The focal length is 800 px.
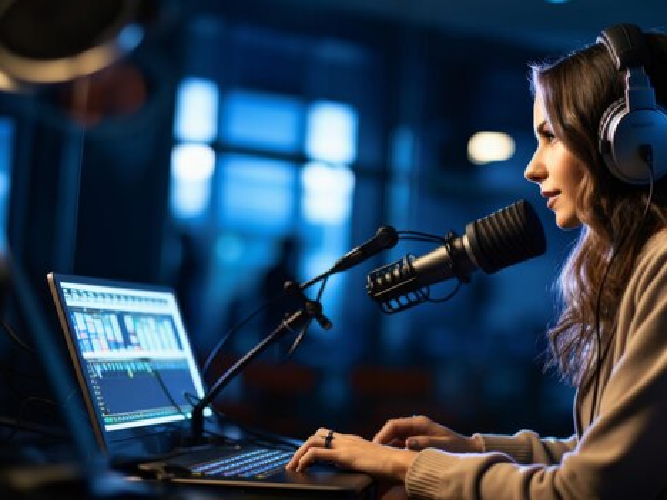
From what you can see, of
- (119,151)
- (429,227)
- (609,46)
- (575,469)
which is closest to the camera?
(575,469)

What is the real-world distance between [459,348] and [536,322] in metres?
0.72

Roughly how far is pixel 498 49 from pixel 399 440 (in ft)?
18.3

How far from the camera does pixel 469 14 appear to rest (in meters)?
6.08

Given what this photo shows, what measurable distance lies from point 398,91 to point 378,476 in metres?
5.35

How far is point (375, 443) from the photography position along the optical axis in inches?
47.5

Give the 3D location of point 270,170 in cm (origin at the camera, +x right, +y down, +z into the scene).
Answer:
(-47, -59, 600)

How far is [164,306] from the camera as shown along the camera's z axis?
1.58 m

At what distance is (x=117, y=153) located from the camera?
267 cm

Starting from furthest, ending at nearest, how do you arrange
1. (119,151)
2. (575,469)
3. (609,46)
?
(119,151) → (609,46) → (575,469)

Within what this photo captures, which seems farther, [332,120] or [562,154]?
[332,120]

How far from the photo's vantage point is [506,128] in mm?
6348

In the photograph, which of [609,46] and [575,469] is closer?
[575,469]

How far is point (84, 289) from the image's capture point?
1.32 metres

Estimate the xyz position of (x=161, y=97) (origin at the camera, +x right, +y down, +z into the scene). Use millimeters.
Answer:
(-852, -758, 4049)

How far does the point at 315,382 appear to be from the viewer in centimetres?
540

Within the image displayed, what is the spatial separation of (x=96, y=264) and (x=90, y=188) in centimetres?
23

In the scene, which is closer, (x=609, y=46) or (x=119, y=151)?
(x=609, y=46)

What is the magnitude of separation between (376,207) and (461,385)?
4.90 feet

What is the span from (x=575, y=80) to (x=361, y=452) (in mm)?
646

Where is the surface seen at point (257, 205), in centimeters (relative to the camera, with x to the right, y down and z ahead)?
(-57, -33, 610)

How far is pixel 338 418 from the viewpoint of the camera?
554 centimetres

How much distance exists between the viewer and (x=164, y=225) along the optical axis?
3.75m
